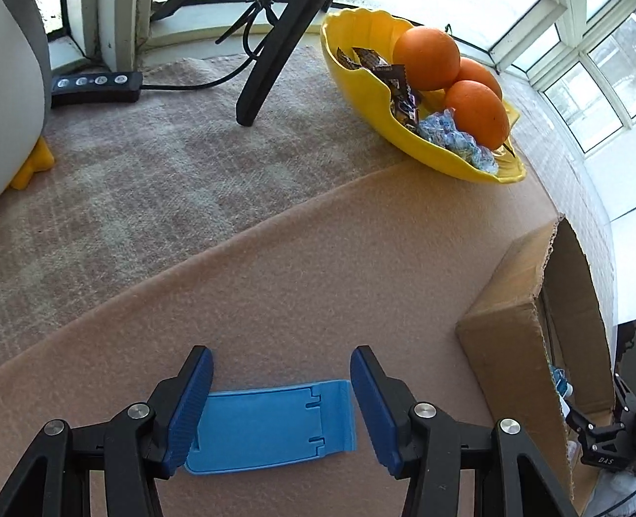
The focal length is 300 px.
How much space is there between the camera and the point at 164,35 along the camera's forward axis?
6.31 inches

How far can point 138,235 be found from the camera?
122mm

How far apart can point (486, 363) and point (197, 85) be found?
0.840 feet

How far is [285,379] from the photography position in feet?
0.41

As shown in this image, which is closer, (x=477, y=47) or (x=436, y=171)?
(x=436, y=171)

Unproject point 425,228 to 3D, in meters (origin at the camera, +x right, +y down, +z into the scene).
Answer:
(0.074, -0.021, 0.199)

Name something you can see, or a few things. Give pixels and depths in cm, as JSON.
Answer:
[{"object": "worktop", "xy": [288, 261], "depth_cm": 14.7}, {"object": "blue stand", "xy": [268, 431], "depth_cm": 11.0}]

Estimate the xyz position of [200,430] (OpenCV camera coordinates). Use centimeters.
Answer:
(-4.5, 6.8, 9.9)

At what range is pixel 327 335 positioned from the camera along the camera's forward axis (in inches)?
5.59

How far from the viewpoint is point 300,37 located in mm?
141

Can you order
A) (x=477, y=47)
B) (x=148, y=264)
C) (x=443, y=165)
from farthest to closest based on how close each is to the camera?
(x=477, y=47) > (x=443, y=165) > (x=148, y=264)

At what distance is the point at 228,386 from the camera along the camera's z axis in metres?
0.12

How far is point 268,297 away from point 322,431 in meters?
0.07

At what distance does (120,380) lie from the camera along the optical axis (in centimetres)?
9.6

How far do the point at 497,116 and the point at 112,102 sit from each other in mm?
308

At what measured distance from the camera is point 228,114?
168 mm

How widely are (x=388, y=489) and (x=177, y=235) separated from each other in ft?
0.56

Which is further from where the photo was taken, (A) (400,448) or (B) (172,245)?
(B) (172,245)
